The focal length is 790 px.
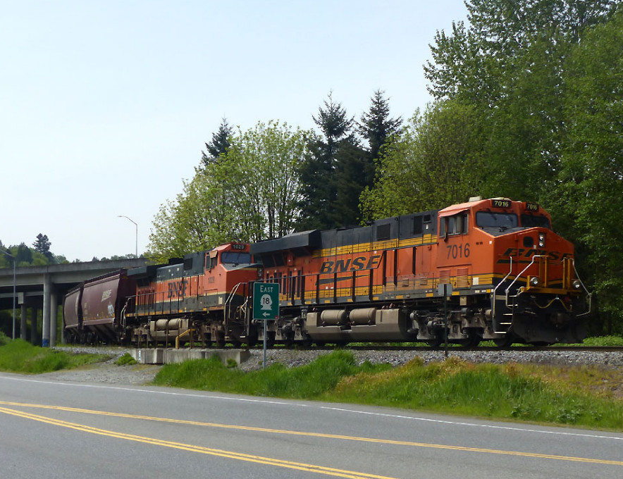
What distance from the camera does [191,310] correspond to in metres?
37.5

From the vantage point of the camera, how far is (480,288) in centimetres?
2243

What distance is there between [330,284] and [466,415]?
12.9 meters

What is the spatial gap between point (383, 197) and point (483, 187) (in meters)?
7.06

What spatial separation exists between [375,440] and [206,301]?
2537 cm

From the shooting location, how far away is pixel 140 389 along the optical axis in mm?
22793

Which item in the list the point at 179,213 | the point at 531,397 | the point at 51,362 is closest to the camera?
the point at 531,397

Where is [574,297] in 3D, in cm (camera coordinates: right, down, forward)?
(764, 169, 2299)

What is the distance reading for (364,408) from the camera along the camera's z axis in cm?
1713

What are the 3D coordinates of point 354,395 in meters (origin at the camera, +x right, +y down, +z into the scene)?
(1.06, 3.82, 19.45)

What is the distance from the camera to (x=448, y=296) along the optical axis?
23032 mm

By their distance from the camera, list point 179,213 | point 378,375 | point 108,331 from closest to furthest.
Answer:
point 378,375, point 108,331, point 179,213

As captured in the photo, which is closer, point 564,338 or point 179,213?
point 564,338

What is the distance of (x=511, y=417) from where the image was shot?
50.3ft

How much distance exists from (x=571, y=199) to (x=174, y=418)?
28.5 meters

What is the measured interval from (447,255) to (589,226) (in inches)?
576

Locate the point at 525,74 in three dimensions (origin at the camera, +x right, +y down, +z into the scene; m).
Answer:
(11.57, -8.94, 42.74)

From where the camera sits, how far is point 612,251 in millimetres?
36369

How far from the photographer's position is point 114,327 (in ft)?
159

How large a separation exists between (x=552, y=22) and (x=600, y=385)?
35.5 meters

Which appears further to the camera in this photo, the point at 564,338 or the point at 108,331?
the point at 108,331

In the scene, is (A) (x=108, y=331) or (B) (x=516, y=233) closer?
(B) (x=516, y=233)

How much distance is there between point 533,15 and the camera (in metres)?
47.6
